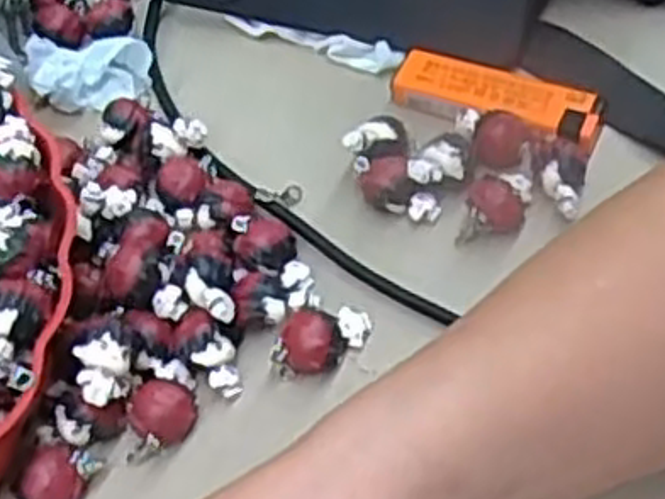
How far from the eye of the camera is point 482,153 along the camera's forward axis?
388 millimetres

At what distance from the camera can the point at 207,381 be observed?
357 millimetres

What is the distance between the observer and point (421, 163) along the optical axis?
14.71 inches

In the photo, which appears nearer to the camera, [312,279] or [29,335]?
[29,335]

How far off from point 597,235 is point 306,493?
108 millimetres

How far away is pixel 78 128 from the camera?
440 mm

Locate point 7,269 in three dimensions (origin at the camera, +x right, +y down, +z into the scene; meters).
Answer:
(-0.097, 0.005, 0.333)

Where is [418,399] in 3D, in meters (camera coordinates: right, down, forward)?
(0.021, 0.036, 0.260)

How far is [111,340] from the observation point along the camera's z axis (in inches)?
13.51

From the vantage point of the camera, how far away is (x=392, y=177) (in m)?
0.375

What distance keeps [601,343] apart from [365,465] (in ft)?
0.226

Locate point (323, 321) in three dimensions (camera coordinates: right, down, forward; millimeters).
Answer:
(-3, 23, 348)

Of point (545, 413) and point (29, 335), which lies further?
point (29, 335)

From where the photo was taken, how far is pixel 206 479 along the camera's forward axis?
13.76 inches

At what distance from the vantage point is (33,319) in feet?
1.067

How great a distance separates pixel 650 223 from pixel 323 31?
0.194 metres

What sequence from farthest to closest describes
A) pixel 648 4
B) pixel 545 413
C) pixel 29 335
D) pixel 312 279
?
pixel 648 4, pixel 312 279, pixel 29 335, pixel 545 413

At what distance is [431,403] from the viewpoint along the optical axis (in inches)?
10.17

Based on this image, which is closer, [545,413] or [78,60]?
[545,413]

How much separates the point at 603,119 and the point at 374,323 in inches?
4.72

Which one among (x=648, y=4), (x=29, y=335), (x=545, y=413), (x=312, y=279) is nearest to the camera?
(x=545, y=413)

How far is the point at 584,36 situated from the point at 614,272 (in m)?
0.170

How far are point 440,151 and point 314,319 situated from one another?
7.8 cm
